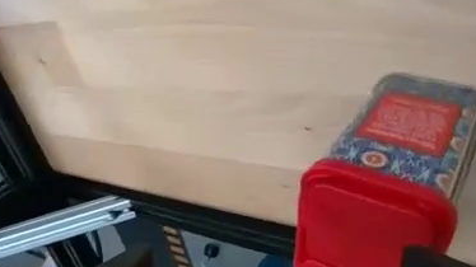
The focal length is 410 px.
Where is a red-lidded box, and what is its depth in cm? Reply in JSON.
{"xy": [379, 191], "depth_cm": 11.7}
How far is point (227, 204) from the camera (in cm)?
29.9
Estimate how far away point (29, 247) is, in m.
0.365
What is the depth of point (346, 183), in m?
0.122
